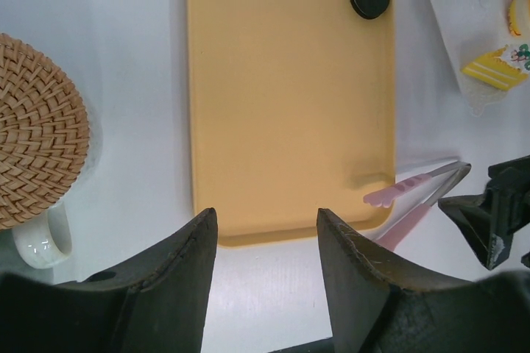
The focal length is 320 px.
Estimate the straight-line distance from the gripper tips to the tan board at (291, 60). Reply in plain English.
My estimate: 209 millimeters.

Along the gripper's forward direction, how far do the fingertips have left to the white embossed tray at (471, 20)? Reply in plain English.
That'd be 332 millimeters.

whats the distance gripper tips -> the white mug handle
Reply in plain English.
It measures 128 millimeters.

What is the distance that the fingertips are from the woven coaster at (22, 124)? Reply in plain English.
128 millimeters.

